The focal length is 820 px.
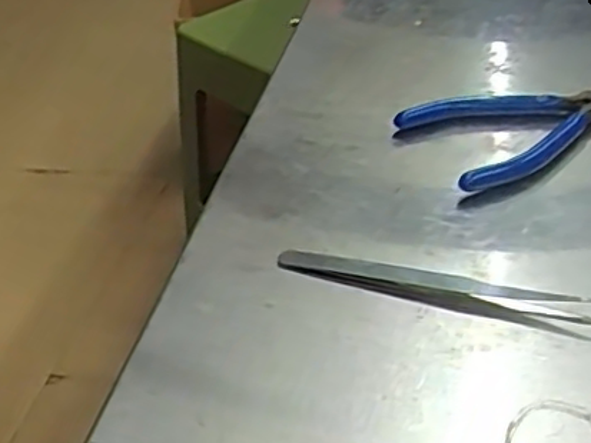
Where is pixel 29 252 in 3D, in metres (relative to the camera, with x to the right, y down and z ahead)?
(-0.524, 0.061, 1.592)

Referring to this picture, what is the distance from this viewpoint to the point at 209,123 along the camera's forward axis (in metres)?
1.198

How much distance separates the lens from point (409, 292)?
0.329m

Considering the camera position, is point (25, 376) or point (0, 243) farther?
point (0, 243)

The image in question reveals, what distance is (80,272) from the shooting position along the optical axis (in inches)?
56.65

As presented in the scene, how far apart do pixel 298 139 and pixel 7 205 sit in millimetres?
1403

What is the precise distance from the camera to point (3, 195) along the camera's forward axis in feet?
5.643

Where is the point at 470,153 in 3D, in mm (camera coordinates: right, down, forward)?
(88, -34, 416)

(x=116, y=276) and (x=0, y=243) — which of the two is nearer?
(x=116, y=276)

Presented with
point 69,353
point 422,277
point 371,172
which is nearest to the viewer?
point 422,277

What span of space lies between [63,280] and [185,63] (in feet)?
1.556

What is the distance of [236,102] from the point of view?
1.125 metres

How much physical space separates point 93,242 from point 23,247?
0.226 meters

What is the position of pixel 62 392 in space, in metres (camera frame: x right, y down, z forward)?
(-0.364, 0.267, 1.263)

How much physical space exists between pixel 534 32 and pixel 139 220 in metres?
1.009

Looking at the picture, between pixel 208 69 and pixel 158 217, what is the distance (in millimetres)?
348

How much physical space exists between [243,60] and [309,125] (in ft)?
2.156

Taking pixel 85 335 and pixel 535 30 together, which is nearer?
pixel 535 30

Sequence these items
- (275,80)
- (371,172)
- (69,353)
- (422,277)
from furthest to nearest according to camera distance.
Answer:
(69,353)
(275,80)
(371,172)
(422,277)

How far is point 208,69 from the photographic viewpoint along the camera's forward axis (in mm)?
1154

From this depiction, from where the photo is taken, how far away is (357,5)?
57.3cm

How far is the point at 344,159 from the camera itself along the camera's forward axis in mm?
417

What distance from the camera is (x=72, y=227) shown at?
155.7cm
